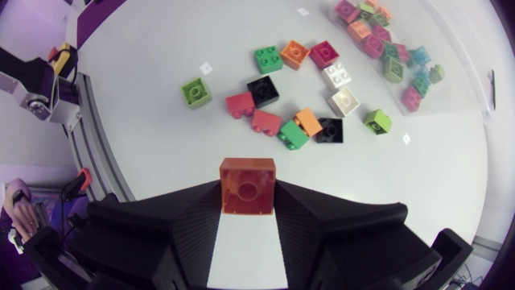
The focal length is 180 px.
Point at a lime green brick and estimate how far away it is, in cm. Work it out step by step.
Pixel: (195, 93)
Endpoints: (184, 99), (206, 88)
Size in pixels = √((206 - 184)² + (99 - 88)²) = 25 px
Physical size ≈ 3.4 cm
Depth = focal length · physical size / size in pixels = 180 · 3.4 / 25 = 24.5 cm
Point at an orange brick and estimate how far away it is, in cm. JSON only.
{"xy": [295, 52], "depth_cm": 23.5}
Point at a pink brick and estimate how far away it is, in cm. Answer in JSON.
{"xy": [372, 47], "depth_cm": 20.8}
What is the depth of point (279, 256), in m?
0.222
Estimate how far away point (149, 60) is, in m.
0.267
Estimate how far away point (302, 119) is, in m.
0.209
